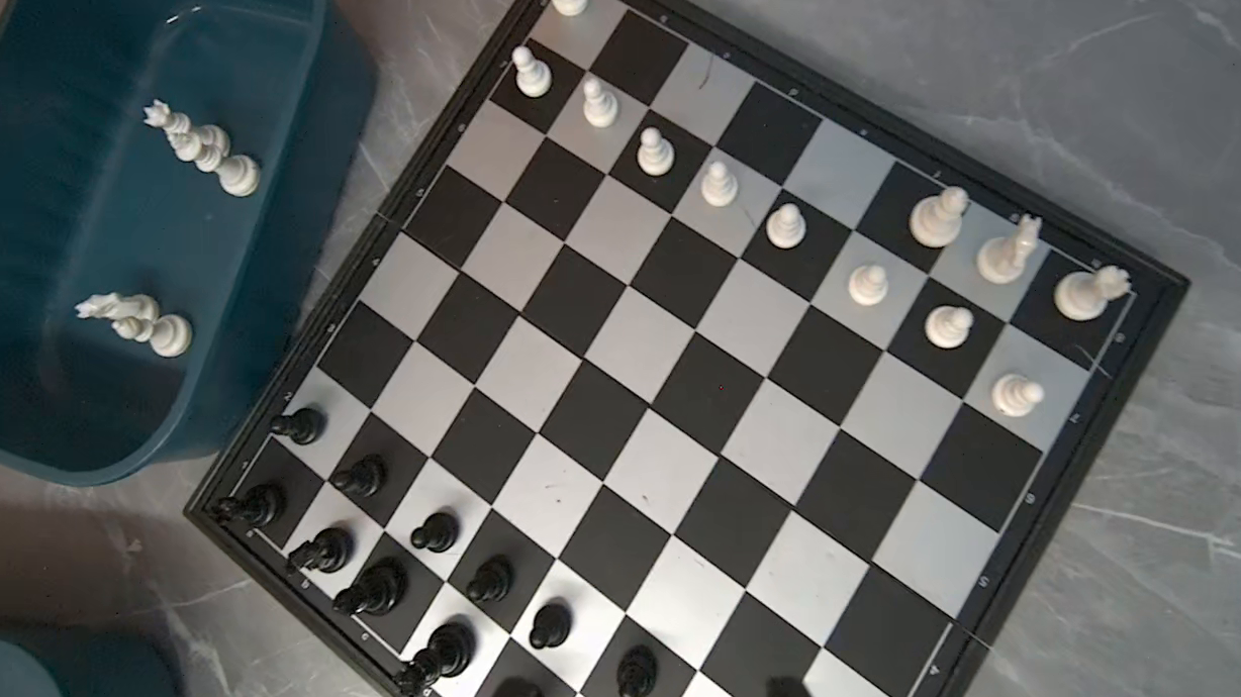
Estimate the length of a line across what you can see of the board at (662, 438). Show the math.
Actual size ≈ 31.5 cm
Edges: (360, 242), (987, 649)
Size in the image = √((987 − 360)² + (649 − 242)²) = 748 px
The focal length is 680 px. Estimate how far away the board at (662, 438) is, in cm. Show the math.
Distance from the camera = focal length × actual size ÷ size in the image = 680 × 31.5 ÷ 748 = 28.6 cm
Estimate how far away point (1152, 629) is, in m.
0.273
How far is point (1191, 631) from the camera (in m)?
0.271
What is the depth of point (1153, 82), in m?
0.308
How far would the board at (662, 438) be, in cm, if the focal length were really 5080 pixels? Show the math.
Distance from the camera = focal length × actual size ÷ size in the image = 5080 × 31.5 ÷ 748 = 213.9 cm
